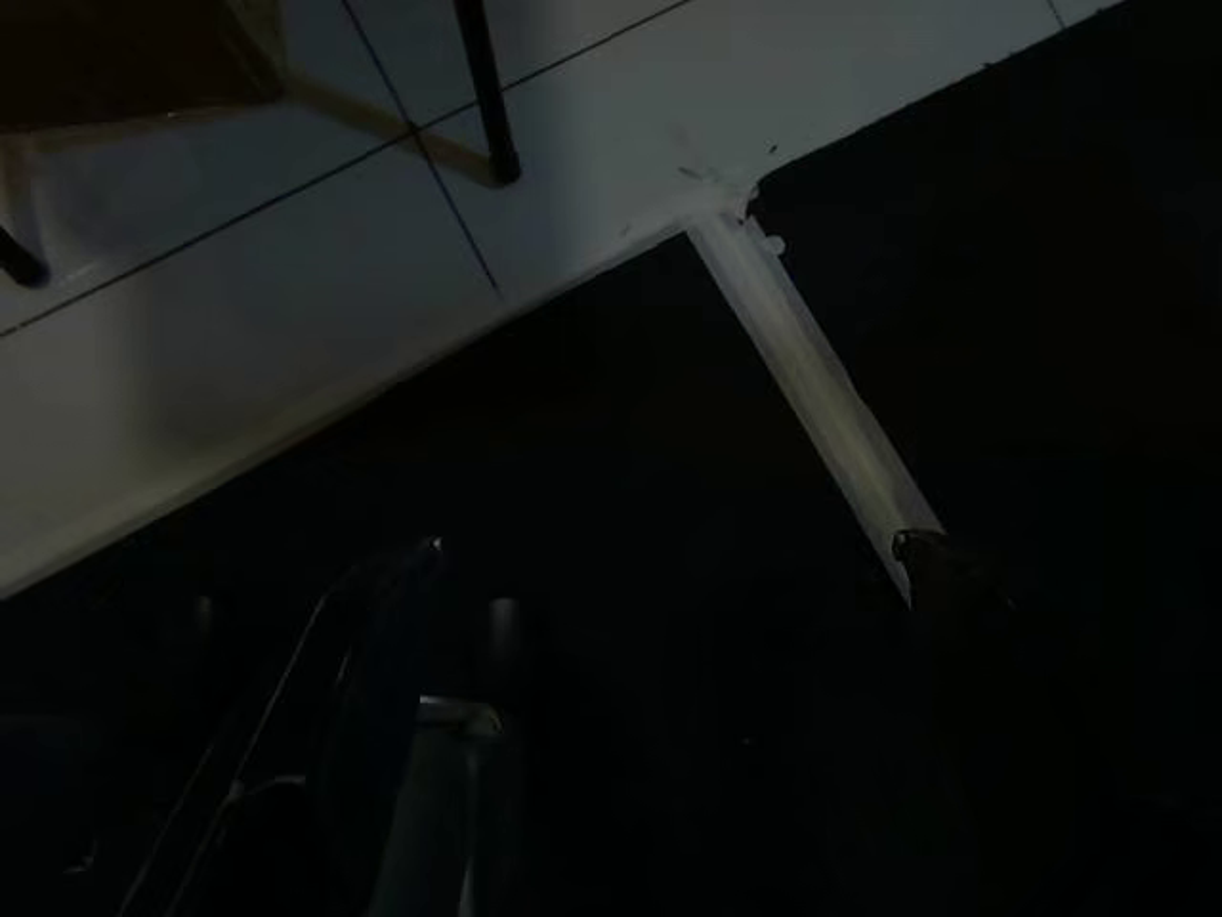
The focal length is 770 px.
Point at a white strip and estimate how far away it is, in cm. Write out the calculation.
Pixel: (846, 434)
Edges: (794, 410), (848, 378)
Size in the image = √((848 − 794)² + (410 − 378)²) = 63 px
Real size ≈ 5.8 cm
Distance = focal length × real size ÷ size in the image = 770 × 5.8 ÷ 63 = 70.9 cm
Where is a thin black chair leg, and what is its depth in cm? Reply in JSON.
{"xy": [503, 172], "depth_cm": 69.5}
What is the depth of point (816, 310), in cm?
70.5
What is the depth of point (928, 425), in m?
0.699
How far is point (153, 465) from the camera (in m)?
0.679
